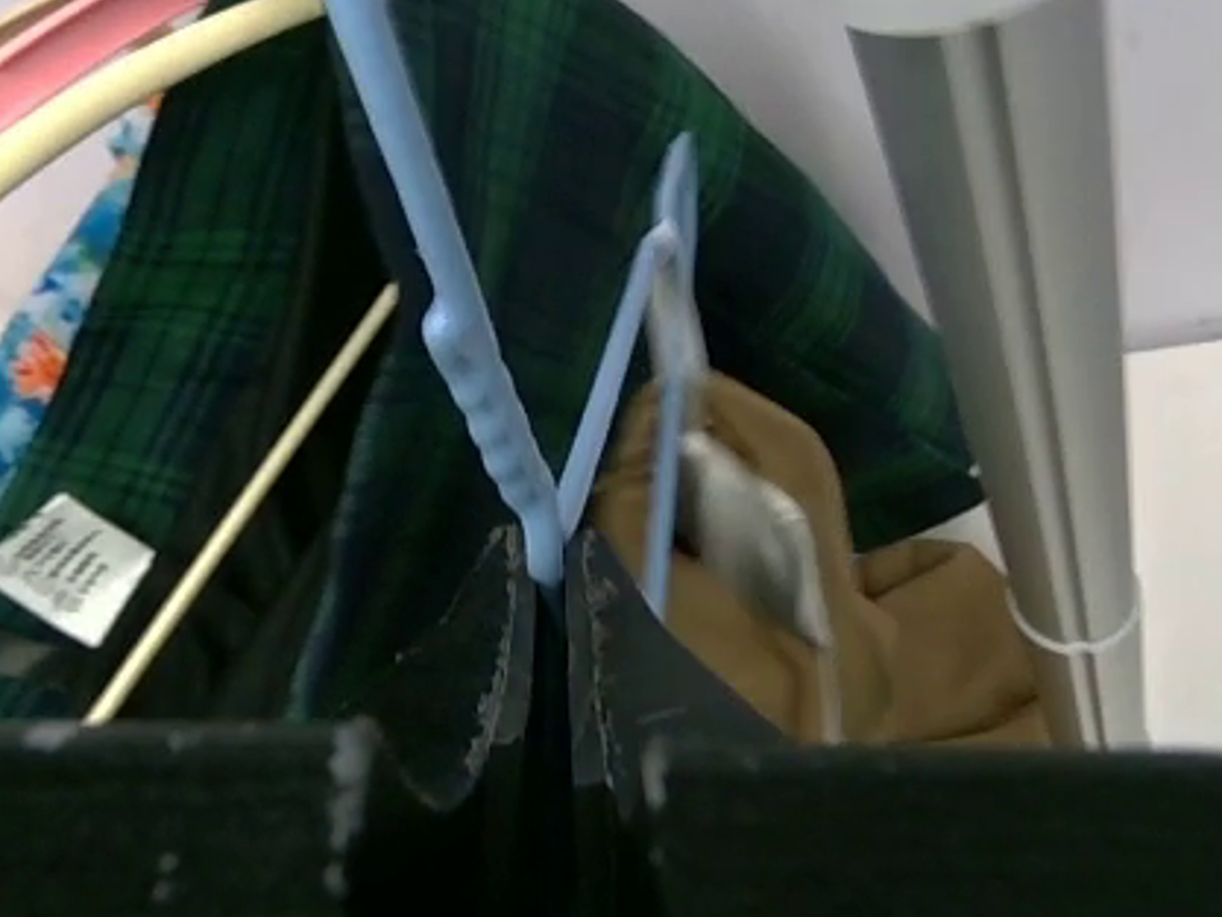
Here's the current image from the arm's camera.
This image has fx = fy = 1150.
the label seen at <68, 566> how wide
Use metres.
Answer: roughly 0.032 metres
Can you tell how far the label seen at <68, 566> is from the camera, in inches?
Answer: Somewhere near 11.4 inches.
